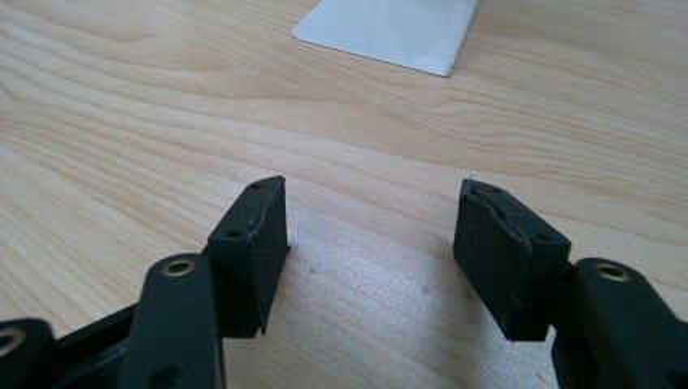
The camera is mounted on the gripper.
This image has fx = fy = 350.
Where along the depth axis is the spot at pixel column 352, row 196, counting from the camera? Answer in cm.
12.3

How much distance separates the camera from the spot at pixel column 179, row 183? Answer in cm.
12.4

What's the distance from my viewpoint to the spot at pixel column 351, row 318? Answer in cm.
9.8

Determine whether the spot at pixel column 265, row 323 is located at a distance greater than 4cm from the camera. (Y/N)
Y

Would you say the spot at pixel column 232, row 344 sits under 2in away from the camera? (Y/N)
N

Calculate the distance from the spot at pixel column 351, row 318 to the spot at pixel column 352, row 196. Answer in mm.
42

